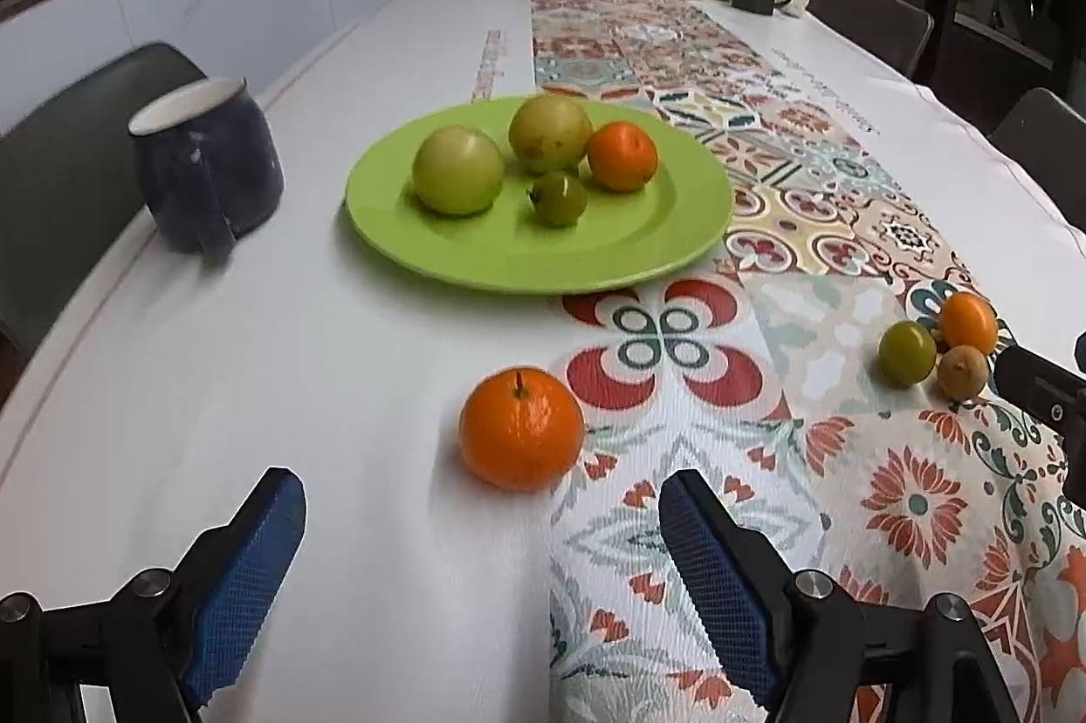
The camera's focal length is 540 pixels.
Query: If you crop this photo a little at a time from the bottom edge, which of the stemmed tangerine seen at (x=520, y=429) or the orange tangerine seen at (x=622, y=155) gets cut off first?
Options: the orange tangerine | the stemmed tangerine
Result: the stemmed tangerine
Query: If someone denied that the orange tangerine seen at (x=622, y=155) is nearer the camera than the stemmed tangerine seen at (x=520, y=429), would they be wrong or right?
Options: right | wrong
Result: right
Query: In top-left-origin pixel coordinates, is the y of the orange tangerine seen at (x=622, y=155) minus the y of the stemmed tangerine seen at (x=520, y=429) negative or positive?
Options: positive | negative
Result: negative
